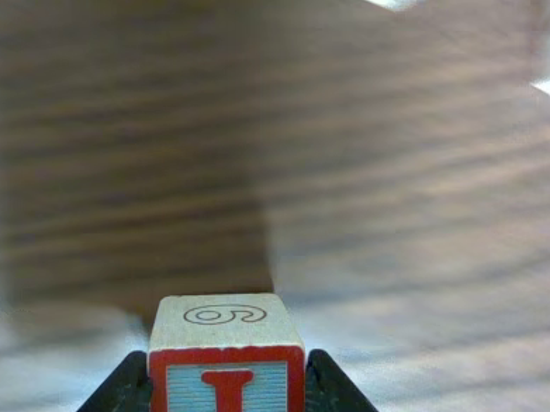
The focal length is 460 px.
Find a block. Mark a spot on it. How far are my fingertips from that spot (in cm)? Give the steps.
Where the fingertips would meet: at (213, 378), depth: about 9.5 cm
Block: at (225, 366), depth: about 8.1 cm
Forward = object depth - fingertip depth = 8.1 - 9.5 = -1.4 cm
Right of the fingertips: about 0.2 cm
Down from the fingertips: about -0.7 cm
Total distance = sqrt(forward^2 + right^2 + down^2) = sqrt((-1.4)^2 + 0.2^2 + (-0.7)^2) = 1.6 cm
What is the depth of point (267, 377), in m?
0.08
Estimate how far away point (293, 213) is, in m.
0.11
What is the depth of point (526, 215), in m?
0.12
